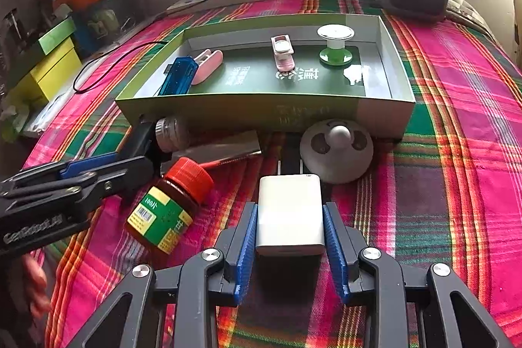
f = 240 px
Q: To put a marker next to the white charger on the side farthest from the bottle at 166,210, should it go on the left or right of the white charger in the photo?
A: right
Q: To check whether a tray fits between them, you run a ruler from the white charger toward the bottle at 166,210. Which way in the picture does it point, left or right?
A: left
